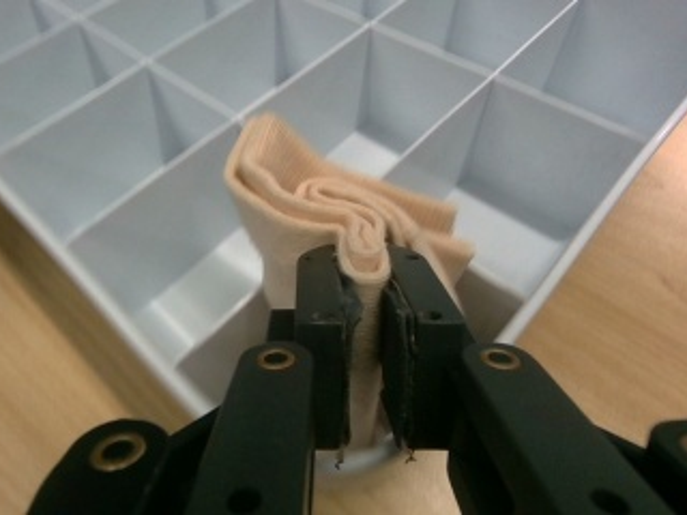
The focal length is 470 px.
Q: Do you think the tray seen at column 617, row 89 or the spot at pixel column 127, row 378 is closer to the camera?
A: spot at pixel column 127, row 378
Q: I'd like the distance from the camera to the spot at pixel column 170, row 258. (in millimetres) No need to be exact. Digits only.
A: 190
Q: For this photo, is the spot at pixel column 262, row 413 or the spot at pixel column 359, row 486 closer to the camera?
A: spot at pixel column 262, row 413
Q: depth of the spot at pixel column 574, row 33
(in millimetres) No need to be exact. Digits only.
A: 222
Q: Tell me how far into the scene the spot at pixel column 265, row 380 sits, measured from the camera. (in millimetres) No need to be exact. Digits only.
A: 64
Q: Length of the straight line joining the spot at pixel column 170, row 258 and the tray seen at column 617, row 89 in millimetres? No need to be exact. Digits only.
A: 217
